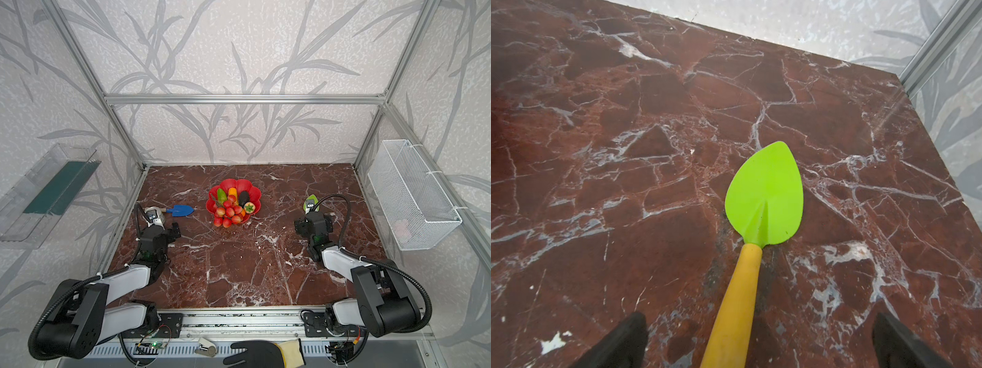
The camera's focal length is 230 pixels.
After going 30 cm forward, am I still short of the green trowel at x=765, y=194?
No.
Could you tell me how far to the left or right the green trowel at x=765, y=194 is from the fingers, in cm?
1.0 to the right
